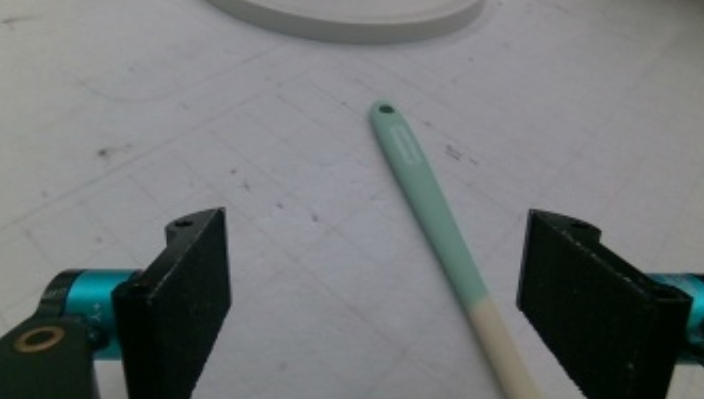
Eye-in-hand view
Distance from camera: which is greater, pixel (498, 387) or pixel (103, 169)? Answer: Pixel (103, 169) lies farther out.
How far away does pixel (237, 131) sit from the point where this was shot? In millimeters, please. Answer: I'd say 197 mm.
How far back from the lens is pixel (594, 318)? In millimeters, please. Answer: 81 mm, roughly.
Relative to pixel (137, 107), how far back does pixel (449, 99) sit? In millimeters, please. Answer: Estimated 37 mm.
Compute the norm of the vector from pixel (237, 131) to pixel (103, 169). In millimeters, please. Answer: That's roughly 55 mm.
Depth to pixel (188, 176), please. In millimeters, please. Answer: About 175 mm from the camera.
